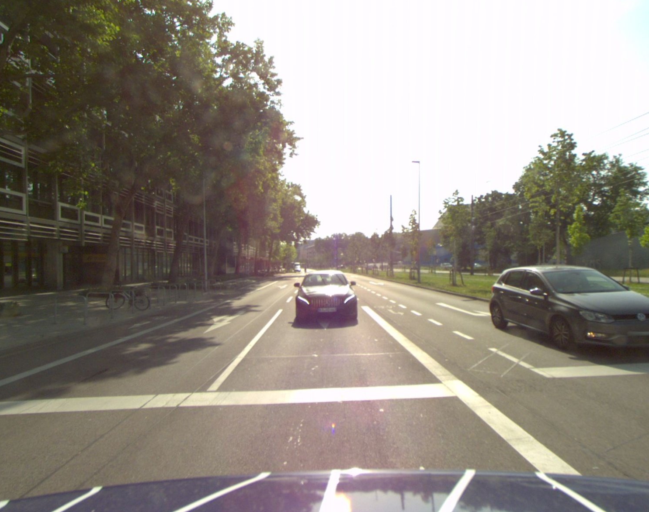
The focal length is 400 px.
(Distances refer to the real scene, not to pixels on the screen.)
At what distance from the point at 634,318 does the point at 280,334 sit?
735 centimetres

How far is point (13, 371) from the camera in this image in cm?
722

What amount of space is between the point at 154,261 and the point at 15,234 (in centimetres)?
2068

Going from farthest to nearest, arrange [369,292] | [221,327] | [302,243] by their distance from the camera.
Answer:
[302,243]
[369,292]
[221,327]

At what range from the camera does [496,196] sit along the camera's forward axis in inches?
3070

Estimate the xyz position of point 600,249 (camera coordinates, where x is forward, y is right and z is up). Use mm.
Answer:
(55080, 38992, 940)

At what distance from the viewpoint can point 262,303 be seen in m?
18.9

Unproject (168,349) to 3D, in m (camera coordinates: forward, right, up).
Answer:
(8.69, -3.38, -2.04)

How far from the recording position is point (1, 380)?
6.65 m

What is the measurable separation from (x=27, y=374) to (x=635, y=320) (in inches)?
392

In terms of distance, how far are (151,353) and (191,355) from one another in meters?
1.00

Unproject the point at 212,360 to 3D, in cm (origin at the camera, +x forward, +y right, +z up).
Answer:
(745, -209, -197)

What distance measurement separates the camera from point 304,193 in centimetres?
7505

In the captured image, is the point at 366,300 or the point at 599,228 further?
the point at 599,228

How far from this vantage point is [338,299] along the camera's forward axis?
11612 millimetres

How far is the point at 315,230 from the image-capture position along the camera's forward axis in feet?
239

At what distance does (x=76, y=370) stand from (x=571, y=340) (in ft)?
27.9

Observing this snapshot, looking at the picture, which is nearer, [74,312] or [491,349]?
[491,349]

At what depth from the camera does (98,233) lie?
30.0 meters

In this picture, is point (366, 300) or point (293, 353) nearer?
point (293, 353)

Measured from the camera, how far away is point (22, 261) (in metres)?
30.3

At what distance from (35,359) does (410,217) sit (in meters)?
29.3

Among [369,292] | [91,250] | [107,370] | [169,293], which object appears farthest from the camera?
[91,250]
